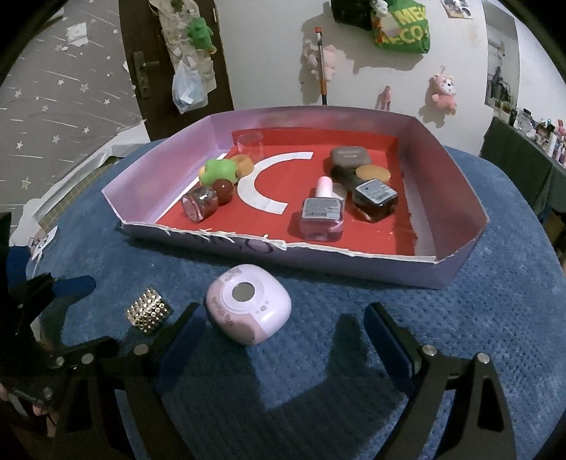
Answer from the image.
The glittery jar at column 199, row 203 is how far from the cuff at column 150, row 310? around 108 mm
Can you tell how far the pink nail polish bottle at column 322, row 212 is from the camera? around 164 mm
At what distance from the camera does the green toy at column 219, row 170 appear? around 222 mm
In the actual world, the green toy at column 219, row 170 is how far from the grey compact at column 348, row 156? around 149 mm
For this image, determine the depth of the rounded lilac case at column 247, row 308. around 114 mm
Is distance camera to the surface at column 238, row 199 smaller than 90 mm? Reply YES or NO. NO
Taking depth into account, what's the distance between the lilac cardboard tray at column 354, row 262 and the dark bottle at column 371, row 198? around 77 mm
